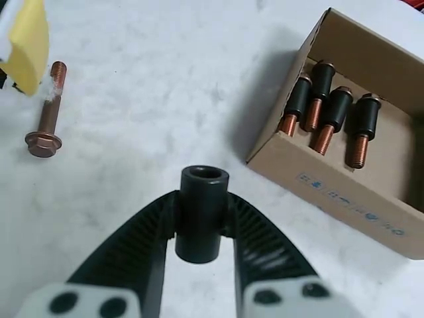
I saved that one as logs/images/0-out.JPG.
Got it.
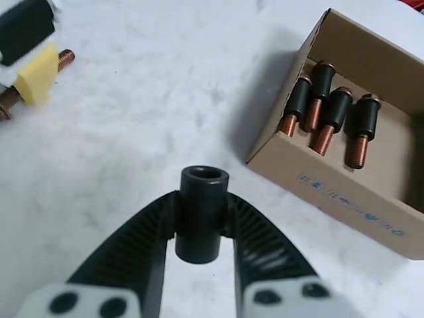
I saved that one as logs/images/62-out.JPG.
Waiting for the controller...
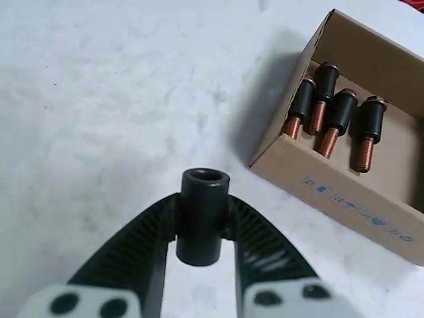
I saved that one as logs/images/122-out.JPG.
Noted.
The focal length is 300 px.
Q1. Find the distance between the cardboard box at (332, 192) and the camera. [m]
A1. roughly 0.194 metres

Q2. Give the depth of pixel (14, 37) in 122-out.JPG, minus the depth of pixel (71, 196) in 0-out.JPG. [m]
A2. 0.045 metres

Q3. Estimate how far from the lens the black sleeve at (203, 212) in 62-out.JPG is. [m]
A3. roughly 0.122 metres

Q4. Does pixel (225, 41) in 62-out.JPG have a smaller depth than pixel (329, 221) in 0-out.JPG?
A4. no

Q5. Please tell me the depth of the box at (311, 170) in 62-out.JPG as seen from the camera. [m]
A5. roughly 0.190 metres

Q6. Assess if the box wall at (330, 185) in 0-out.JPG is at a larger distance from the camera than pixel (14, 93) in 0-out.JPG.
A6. no

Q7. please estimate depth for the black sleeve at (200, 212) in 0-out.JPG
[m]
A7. roughly 0.122 metres

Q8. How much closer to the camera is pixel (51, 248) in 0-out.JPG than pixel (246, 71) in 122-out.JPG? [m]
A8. 0.088 metres

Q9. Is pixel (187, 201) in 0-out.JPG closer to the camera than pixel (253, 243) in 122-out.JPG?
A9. no

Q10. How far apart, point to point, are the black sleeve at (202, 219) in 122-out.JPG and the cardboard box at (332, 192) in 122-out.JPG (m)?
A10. roughly 0.110 metres

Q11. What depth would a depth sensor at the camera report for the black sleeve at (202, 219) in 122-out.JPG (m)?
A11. roughly 0.121 metres

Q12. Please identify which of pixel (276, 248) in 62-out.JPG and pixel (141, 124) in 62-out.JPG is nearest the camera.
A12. pixel (276, 248) in 62-out.JPG

